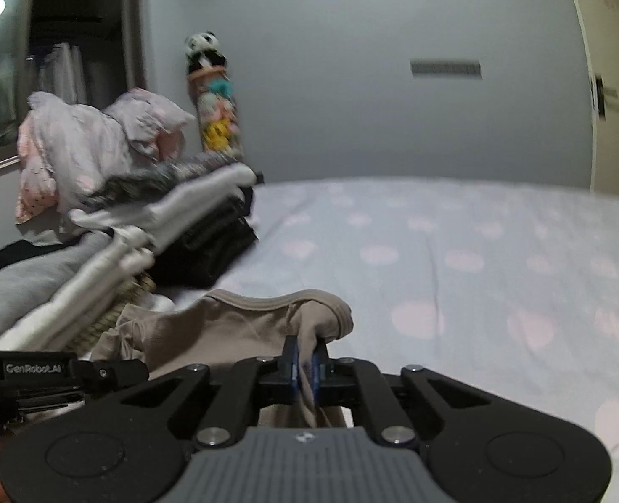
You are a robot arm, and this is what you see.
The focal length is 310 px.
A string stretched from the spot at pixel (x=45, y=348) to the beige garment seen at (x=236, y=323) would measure 0.267 metres.
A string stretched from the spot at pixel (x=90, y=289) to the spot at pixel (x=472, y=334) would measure 0.456 metres.
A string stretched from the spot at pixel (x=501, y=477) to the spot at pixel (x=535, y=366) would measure 0.313 metres.
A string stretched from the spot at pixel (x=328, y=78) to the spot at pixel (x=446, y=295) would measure 1.801 metres.
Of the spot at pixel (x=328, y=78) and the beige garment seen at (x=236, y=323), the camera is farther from the spot at pixel (x=328, y=78).
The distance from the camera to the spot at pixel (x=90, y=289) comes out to 0.310 metres.
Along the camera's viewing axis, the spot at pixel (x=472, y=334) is 0.326 metres out.
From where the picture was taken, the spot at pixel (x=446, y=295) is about 0.407 metres away.
